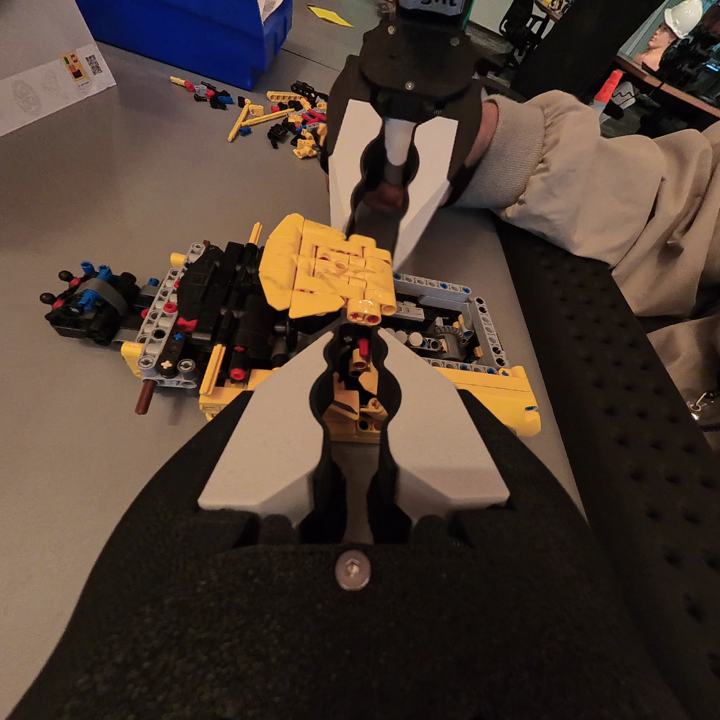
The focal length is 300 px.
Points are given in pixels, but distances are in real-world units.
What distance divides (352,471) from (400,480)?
9.9 centimetres

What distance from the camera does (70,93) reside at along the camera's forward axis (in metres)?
0.260

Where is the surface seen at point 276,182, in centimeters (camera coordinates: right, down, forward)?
(-7.8, -16.5, 28.2)

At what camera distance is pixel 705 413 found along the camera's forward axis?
0.255 meters

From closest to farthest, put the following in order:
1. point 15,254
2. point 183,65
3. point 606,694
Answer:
point 606,694
point 15,254
point 183,65

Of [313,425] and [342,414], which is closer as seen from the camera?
[313,425]

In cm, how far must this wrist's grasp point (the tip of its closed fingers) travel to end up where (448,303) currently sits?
8.0

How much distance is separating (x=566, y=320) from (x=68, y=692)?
0.310m

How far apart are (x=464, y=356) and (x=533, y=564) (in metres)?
0.146

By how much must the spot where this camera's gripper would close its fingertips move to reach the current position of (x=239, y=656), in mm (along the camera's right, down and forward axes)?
(-16, 55, -112)

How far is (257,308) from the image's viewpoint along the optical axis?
14.4 centimetres

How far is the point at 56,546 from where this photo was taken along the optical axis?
11.8cm

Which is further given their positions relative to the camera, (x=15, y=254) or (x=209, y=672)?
(x=15, y=254)

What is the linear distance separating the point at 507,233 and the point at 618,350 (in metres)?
0.163

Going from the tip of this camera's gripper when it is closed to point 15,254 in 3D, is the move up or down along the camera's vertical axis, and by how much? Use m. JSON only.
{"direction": "up", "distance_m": 0.047}

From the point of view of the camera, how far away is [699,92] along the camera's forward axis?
2.468 metres

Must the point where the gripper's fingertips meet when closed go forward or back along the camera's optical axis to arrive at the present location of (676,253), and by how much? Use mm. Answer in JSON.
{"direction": "forward", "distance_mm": 147}

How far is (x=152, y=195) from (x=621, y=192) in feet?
1.346

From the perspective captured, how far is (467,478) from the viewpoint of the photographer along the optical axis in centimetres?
6.9

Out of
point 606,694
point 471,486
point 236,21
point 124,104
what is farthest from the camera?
point 236,21

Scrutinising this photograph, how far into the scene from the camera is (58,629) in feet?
0.350

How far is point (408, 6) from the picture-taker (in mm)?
183

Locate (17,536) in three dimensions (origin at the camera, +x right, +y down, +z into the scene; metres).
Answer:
(-0.132, 0.068, 0.116)

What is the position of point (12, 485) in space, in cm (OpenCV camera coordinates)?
(-14.2, 5.1, 12.4)

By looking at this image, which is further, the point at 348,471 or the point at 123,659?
the point at 348,471

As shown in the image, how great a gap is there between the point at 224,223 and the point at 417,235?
154 mm

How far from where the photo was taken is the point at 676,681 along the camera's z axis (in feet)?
0.448
